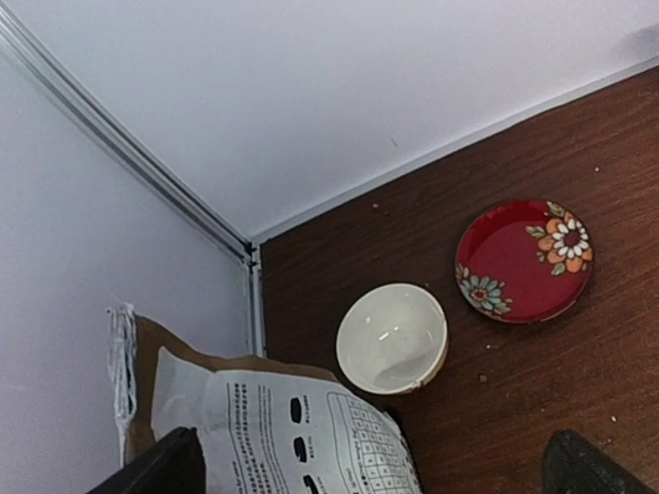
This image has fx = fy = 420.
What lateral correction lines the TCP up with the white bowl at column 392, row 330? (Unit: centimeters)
It's 2.1 cm right.
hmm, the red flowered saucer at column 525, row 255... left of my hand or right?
I'd say right.
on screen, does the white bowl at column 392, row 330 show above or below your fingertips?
In the 2D image, the white bowl at column 392, row 330 is above the fingertips.
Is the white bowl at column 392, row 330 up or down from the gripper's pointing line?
For pointing at the white bowl at column 392, row 330, the required vertical shift in gripper coordinates is down.
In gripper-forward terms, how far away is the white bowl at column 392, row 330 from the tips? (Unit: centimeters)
About 30.7 cm along the axis.
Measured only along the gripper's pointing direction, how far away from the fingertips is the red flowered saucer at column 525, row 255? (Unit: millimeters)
345 mm forward.
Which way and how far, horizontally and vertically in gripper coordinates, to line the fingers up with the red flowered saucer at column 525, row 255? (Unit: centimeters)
Move the gripper 17.2 cm right and 11.2 cm down.
